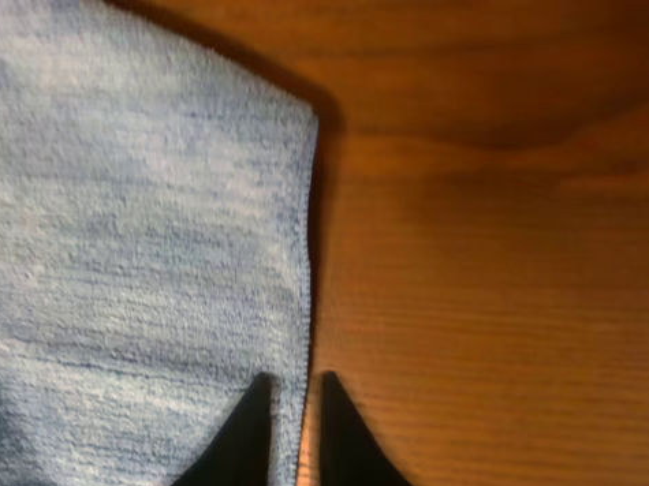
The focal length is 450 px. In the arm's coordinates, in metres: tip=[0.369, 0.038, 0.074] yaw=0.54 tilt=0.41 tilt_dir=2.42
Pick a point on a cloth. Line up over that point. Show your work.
Cloth: pixel (86, 161)
Where the gripper would land: (321, 322)
Error right in the image ≈ -0.102 m
Error up in the image ≈ 0.066 m
Image right, in the arm's axes = (cos(yaw), sin(yaw)) = (cos(0.54), sin(0.54)) = (0.858, 0.514)
Image up, in the arm's axes = (-sin(yaw), cos(yaw)) = (-0.514, 0.858)
Move = error right · image right + error up · image up = -0.102 · (0.858, 0.514) + 0.066 · (-0.514, 0.858) = (-0.121, 0.004) m
Goal = tip + move = (0.369, 0.038) + (-0.121, 0.004) = (0.248, 0.042) m
Distance to move = √((-0.121)² + 0.004²) = 0.121 m
Lined up before moving (within 0.02 m)? 0.121 ≥ 0.02, so no
